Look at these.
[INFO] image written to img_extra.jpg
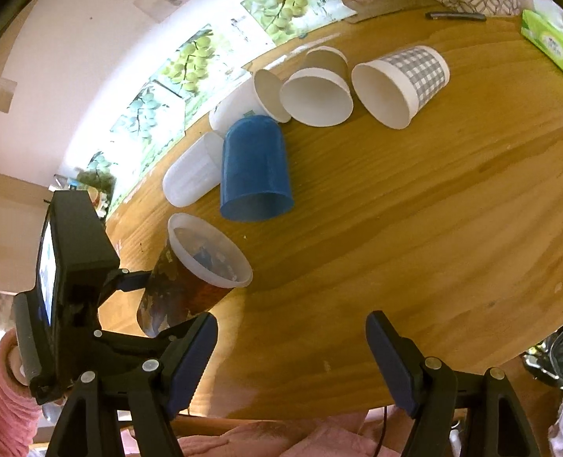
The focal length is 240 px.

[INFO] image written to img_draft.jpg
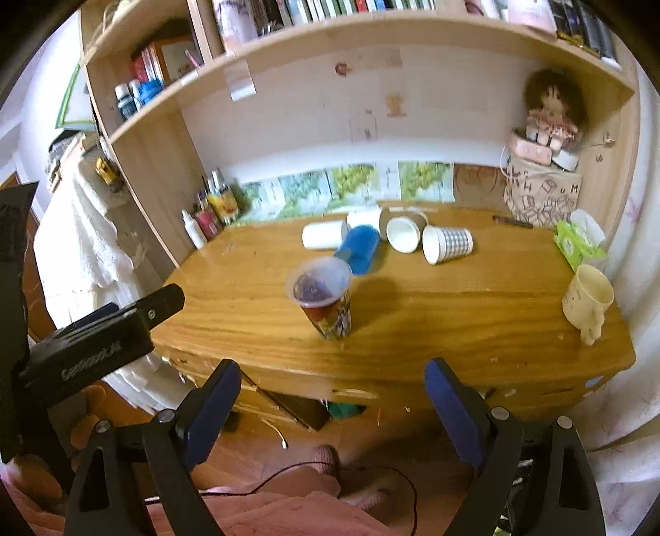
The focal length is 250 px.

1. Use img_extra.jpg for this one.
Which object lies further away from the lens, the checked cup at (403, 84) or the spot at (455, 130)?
The spot at (455, 130)
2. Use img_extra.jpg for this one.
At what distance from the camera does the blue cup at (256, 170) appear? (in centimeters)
20.5 centimeters
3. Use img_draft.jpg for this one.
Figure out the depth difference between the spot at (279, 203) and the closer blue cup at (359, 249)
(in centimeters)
33.2 centimeters
